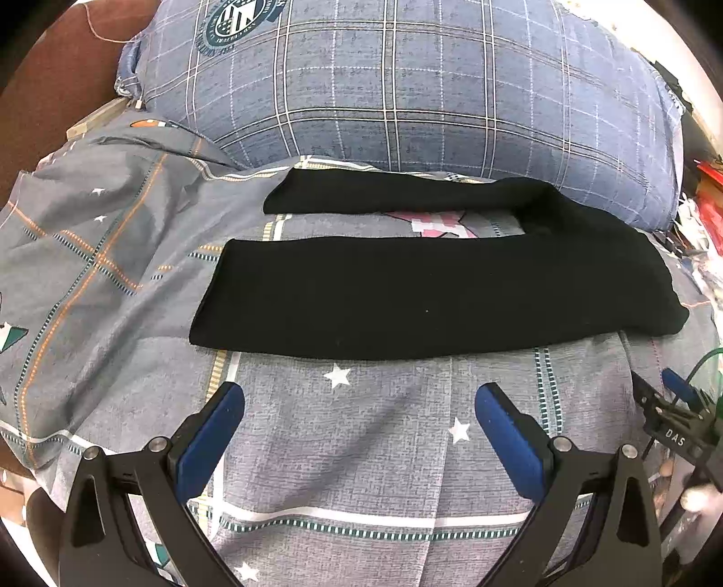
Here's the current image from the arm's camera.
Q1. Which is further into the scene, the large blue plaid pillow at x=407, y=90 or the grey star-print bedsheet at x=371, y=434? Format: JSON
A1. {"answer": "large blue plaid pillow"}

Q2. How far would I have to move to get from the grey star-print bedsheet at x=371, y=434 to the large blue plaid pillow at x=407, y=90 in a straight line in millimetres? Format: JSON
A2. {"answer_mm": 422}

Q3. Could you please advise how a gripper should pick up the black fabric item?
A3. Pinch a fold and lift gently.

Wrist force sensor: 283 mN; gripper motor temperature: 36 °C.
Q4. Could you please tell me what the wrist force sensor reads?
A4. The wrist force sensor reads 283 mN.

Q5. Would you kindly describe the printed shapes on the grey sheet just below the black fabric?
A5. Small white stars

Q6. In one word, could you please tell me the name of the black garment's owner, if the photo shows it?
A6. Unknown

